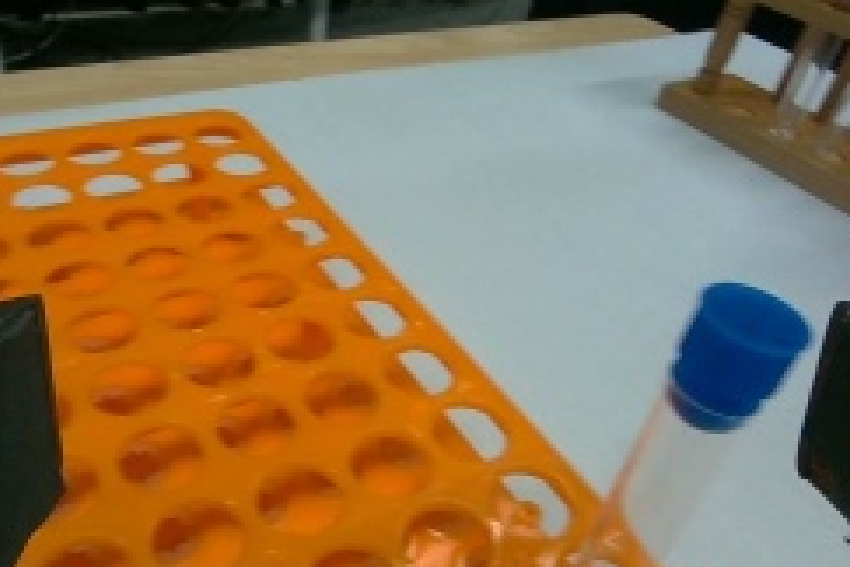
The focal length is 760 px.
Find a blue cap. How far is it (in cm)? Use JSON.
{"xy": [746, 337], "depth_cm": 10.8}
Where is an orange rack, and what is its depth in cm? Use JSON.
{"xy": [302, 551], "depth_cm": 15.1}
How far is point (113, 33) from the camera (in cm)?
202.3
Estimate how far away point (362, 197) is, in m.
0.350
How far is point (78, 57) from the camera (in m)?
1.875
